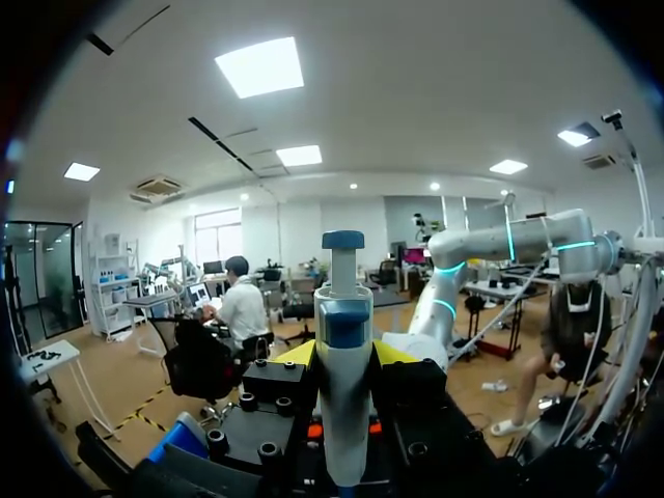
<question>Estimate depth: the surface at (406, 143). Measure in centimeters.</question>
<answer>Depth: 267.7 centimeters.</answer>
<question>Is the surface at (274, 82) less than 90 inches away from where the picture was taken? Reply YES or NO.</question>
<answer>YES</answer>
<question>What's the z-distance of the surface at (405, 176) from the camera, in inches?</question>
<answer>152.2 inches from the camera.</answer>
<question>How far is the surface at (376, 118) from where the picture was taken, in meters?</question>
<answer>2.061 meters, roughly.</answer>
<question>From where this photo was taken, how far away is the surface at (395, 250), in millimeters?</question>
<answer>Somewhere near 5261 millimeters.</answer>
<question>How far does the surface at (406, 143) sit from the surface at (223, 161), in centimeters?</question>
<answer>~262.0 centimeters</answer>
